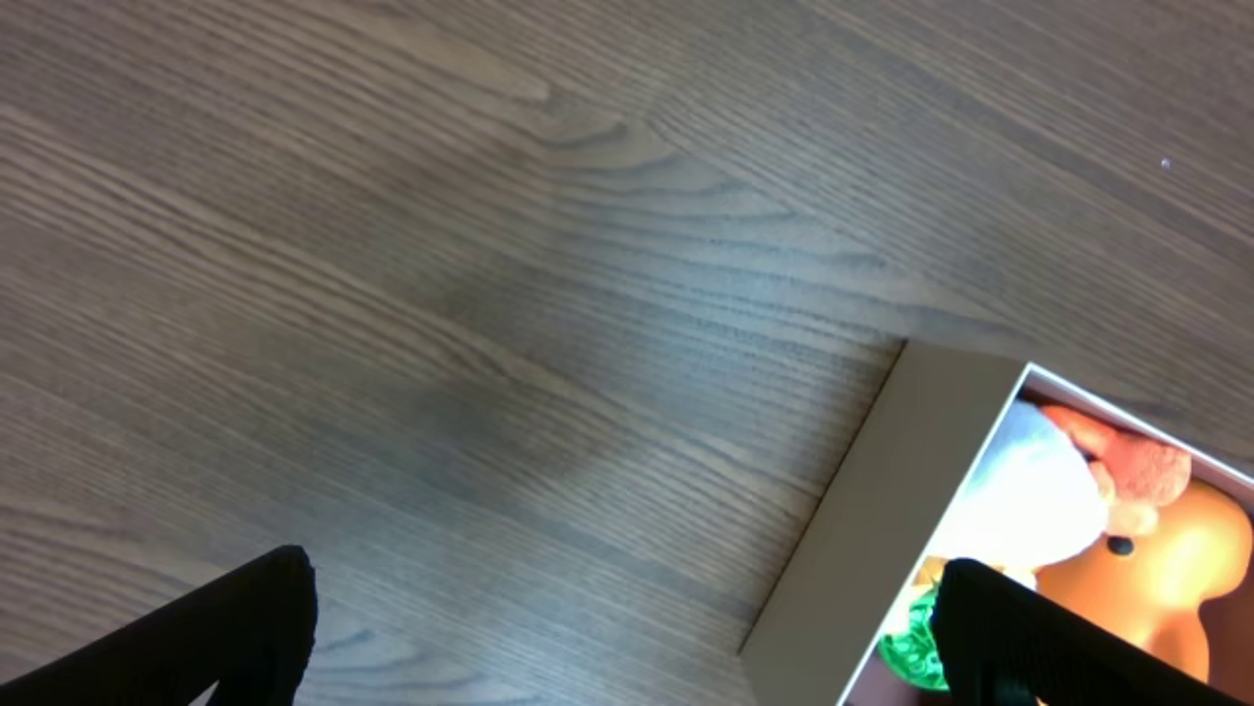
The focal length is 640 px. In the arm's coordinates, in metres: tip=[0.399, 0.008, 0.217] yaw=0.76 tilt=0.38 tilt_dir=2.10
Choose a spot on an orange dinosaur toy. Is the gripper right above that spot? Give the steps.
Orange dinosaur toy: at (1139, 467)
Where the gripper would land: (587, 382)
Error right in the image: about 0.221 m
Error up in the image: about -0.025 m
Image right, in the arm's axes = (cos(yaw), sin(yaw)) = (cos(0.76), sin(0.76)) = (0.725, 0.689)
Image up, in the arm's axes = (-sin(yaw), cos(yaw)) = (-0.689, 0.725)
Move = error right * image right + error up * image up = 0.221 * (0.725, 0.689) + (-0.025) * (-0.689, 0.725) = (0.177, 0.134) m
Target = tip + move = (0.399, 0.008) + (0.177, 0.134) = (0.576, 0.142) m
Distance to move = sqrt(0.177^2 + 0.134^2) = 0.222 m
Lined up (within 0.02 m)? 0.222 >= 0.02, so no
